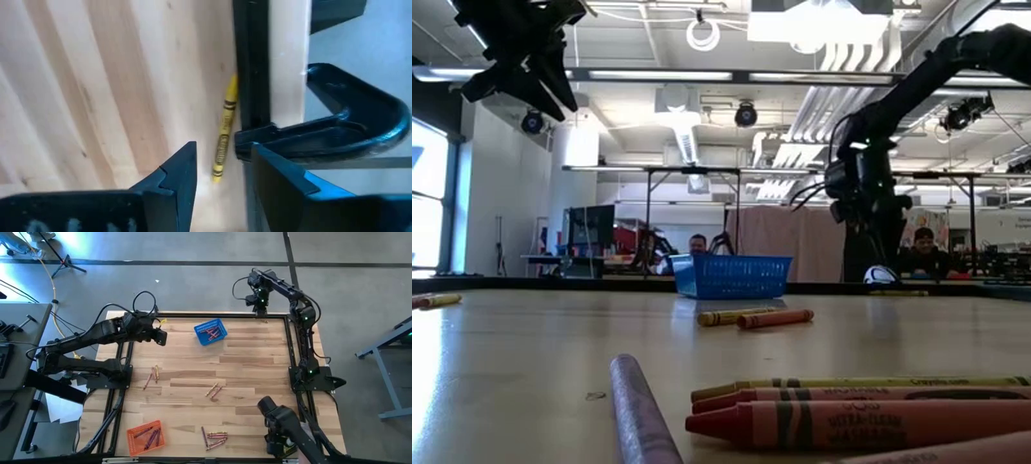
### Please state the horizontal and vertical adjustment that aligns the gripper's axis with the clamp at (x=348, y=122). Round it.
The planar move that aligns the end effector with the clamp at (x=348, y=122) is 7 centimeters to the right and 1 centimeter up.

